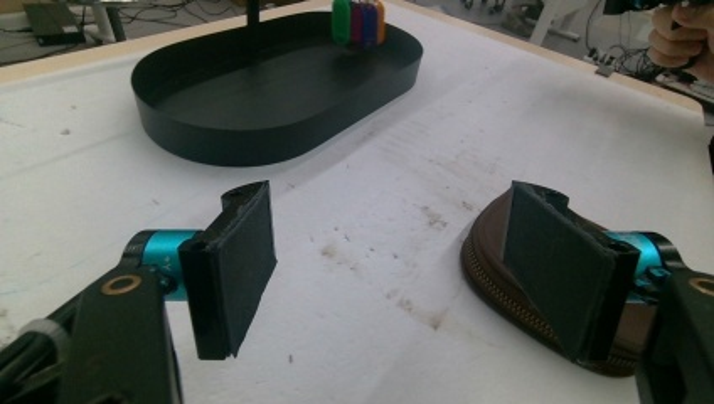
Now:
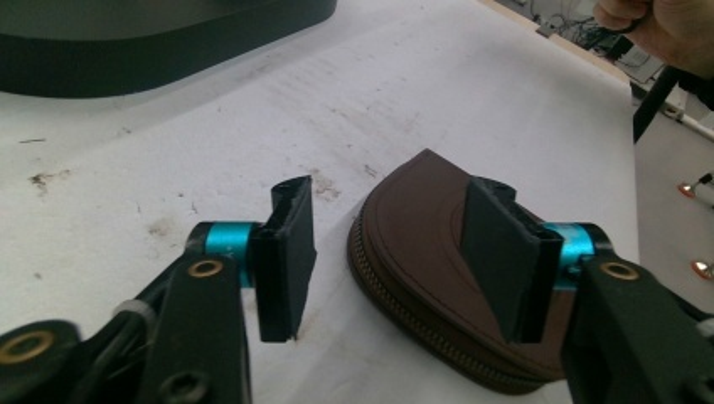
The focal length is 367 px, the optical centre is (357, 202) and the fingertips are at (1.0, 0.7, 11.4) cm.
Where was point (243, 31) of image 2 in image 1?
[356, 107]
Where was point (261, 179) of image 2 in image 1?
[388, 215]
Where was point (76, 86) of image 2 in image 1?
[257, 158]
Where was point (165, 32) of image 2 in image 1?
[312, 116]
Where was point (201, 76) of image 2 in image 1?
[330, 143]
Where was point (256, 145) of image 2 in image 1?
[379, 191]
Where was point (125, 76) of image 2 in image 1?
[286, 148]
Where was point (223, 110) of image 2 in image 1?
[350, 166]
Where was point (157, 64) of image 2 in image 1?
[305, 138]
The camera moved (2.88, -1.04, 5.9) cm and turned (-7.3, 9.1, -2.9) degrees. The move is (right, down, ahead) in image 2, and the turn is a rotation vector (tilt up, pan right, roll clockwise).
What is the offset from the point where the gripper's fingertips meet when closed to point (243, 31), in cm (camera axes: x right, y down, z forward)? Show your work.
Same point in image 1: (356, 107)
Lens distortion: small
With the camera's turn undone = (356, 107) rotated by (7.3, -9.1, 2.9) degrees = (302, 52)
Shift in x = 302 - 243 = 59 px
Pixels from centre = 302 - 357 = -55 px
Depth = (focal length * move right - pixels from centre * move ahead) / shift = (367 * 2.88 - (-55) * 5.9) / 59 = (1056.96 - (-324.5)) / 59 = 1381.46 / 59 = 23.4 cm
Right of the camera = (x - centre x) * depth / focal length = (243 - 357) * 23.4 / 367 = -7.3 cm
Down from the camera = (y - centre y) * depth / focal length = (31 - 202) * 23.4 / 367 = -10.9 cm
Offset = (right, down, depth) - fingertips = (-7.3, -10.9, 23.4) - (1.0, 0.7, 11.4) = (-8.3, -11.6, 12.0) cm
Between the fingers? no
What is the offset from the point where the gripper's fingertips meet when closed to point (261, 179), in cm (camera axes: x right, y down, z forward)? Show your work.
Same point in image 1: (388, 215)
Lens distortion: small
With the camera's turn undone = (388, 215) rotated by (7.3, -9.1, 2.9) degrees = (330, 168)
Shift in x = 330 - 261 = 69 px
Pixels from centre = 330 - 357 = -27 px
Depth = (focal length * move right - pixels from centre * move ahead) / shift = (367 * 2.88 - (-27) * 5.9) / 69 = (1056.96 - (-159.3)) / 69 = 1216.26 / 69 = 17.6 cm
Right of the camera = (x - centre x) * depth / focal length = (261 - 357) * 17.6 / 367 = -4.6 cm
Down from the camera = (y - centre y) * depth / focal length = (179 - 202) * 17.6 / 367 = -1.1 cm
Offset = (right, down, depth) - fingertips = (-4.6, -1.1, 17.6) - (1.0, 0.7, 11.4) = (-5.6, -1.8, 6.2) cm
Between the fingers? no
